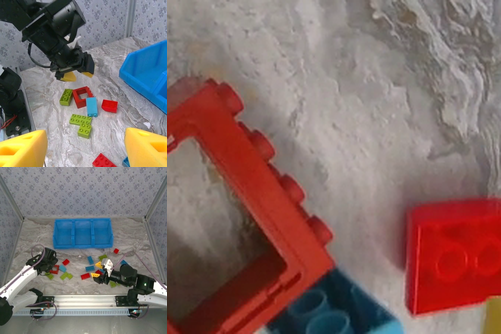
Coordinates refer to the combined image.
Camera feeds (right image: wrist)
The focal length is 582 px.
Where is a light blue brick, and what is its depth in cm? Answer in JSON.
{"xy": [336, 333], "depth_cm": 17.1}
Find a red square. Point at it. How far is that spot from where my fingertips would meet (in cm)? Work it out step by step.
Where the fingertips would meet: at (306, 328), depth ≈ 9.3 cm
Red square: at (469, 257), depth ≈ 19.4 cm
Ahead = object depth - fingertip depth = 19.4 - 9.3 = 10.1 cm
Right of the fingertips ≈ 5.6 cm
Down from the fingertips ≈ 1.4 cm
Distance = √(ahead² + right² + down²) = √(10.1² + 5.6² + 1.4²) = 11.6 cm
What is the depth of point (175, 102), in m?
0.149
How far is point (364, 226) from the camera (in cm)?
20.4
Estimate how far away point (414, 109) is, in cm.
20.5
